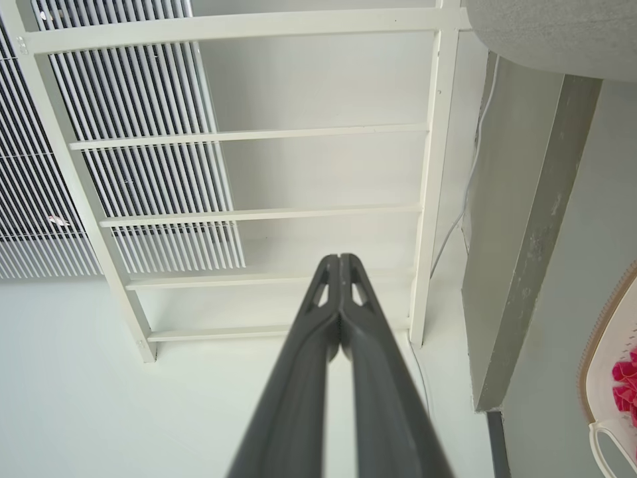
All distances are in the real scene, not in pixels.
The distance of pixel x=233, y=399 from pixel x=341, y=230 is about 64.5 centimetres.
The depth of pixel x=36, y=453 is 99.7 centimetres.
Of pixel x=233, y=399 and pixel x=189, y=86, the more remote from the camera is pixel x=233, y=399.
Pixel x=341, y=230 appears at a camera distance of 111.5 centimetres.
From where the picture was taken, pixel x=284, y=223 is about 110.8 centimetres away.
